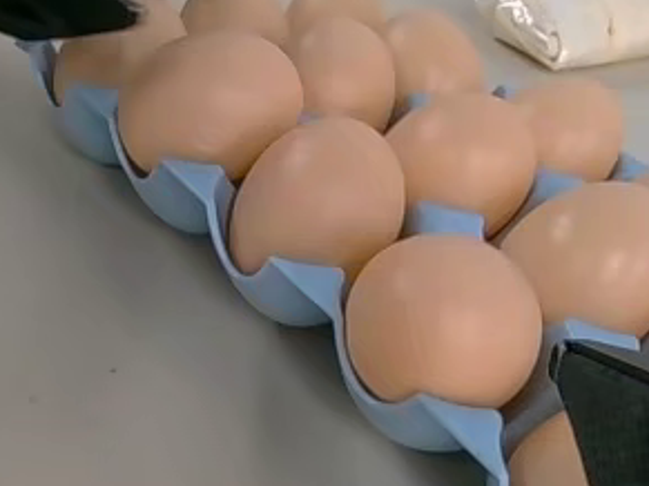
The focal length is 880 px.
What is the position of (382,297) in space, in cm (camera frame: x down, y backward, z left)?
(1.2, -19.2, -1.2)

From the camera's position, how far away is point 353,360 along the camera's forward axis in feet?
0.646

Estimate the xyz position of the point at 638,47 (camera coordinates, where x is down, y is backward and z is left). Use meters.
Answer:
(-0.099, -0.483, -0.159)

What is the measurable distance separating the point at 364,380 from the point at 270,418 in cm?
2.9

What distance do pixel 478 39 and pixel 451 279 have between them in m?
0.307

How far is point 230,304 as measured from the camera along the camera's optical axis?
0.800 feet

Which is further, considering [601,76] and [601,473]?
[601,76]

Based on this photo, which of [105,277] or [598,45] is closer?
[105,277]

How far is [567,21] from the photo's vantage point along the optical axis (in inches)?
17.83

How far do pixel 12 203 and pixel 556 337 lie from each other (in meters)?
0.156

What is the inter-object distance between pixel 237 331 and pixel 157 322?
2.2 centimetres

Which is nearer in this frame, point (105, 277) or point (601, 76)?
point (105, 277)

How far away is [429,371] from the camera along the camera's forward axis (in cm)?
18.6

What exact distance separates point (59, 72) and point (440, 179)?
12.3 cm

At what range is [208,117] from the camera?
0.234 m

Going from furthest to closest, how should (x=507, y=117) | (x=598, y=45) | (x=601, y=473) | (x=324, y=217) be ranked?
(x=598, y=45) → (x=507, y=117) → (x=324, y=217) → (x=601, y=473)

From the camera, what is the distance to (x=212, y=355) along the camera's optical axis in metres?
0.225

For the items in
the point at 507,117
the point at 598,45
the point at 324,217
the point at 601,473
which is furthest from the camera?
the point at 598,45

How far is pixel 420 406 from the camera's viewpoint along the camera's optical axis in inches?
7.23

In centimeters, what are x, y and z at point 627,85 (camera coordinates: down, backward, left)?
(-7.6, -46.1, -14.7)

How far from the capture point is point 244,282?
0.220 metres

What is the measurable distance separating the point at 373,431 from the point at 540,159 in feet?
0.347

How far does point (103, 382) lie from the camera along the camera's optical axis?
0.206 m
